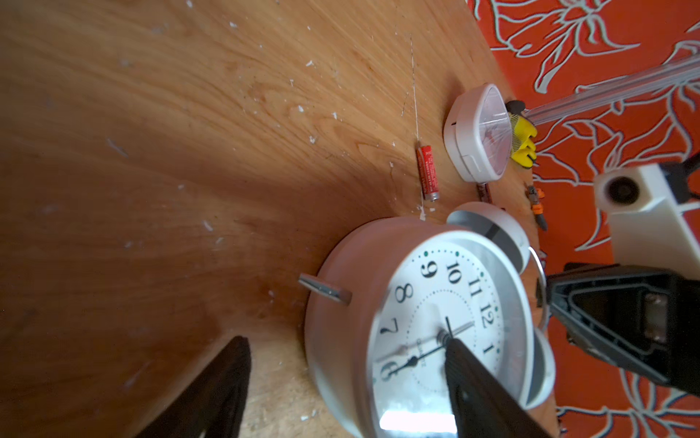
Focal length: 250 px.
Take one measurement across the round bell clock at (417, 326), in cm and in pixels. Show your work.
Actual size ~ 12.2 cm
Edge pixels: (308, 366), (524, 288)
Size in the image = sqrt((524 - 308)**2 + (366 - 288)**2) = 230 px
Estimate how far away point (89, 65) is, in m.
0.085
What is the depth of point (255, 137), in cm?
12.4
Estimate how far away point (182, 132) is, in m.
0.102
